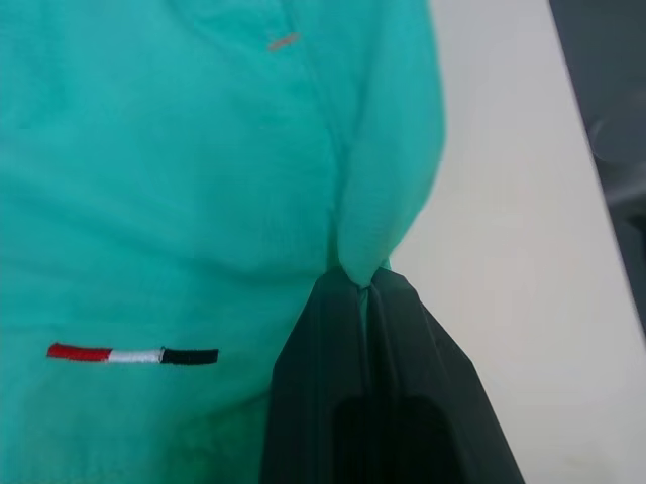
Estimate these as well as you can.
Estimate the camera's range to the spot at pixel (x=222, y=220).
4.0 inches

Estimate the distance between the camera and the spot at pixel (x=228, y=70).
4.4 inches

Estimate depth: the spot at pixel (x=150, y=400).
3.6 inches

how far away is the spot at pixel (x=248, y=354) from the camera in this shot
3.6 inches

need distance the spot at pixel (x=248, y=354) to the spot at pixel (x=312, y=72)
3.0 inches

